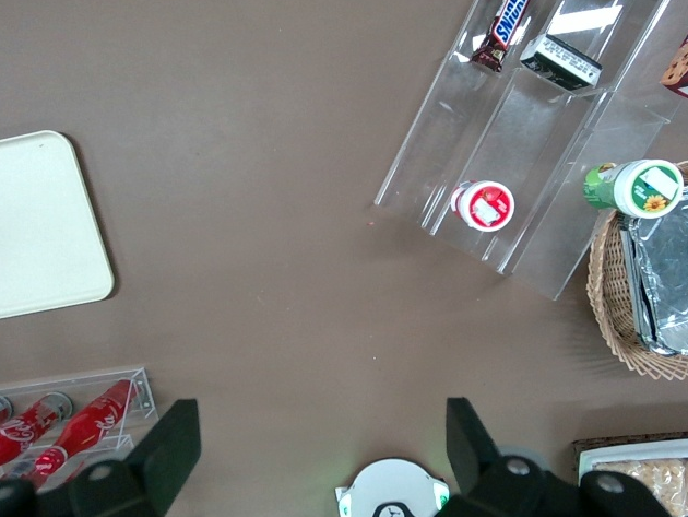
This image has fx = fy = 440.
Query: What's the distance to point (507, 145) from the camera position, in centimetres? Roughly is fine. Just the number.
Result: 60
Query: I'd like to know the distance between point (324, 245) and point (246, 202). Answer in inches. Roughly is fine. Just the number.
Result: 5
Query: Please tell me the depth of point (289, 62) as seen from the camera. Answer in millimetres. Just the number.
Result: 584
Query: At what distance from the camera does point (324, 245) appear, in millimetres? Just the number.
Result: 642
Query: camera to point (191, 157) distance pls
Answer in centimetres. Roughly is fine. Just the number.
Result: 62
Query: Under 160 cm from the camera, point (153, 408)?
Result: Yes.
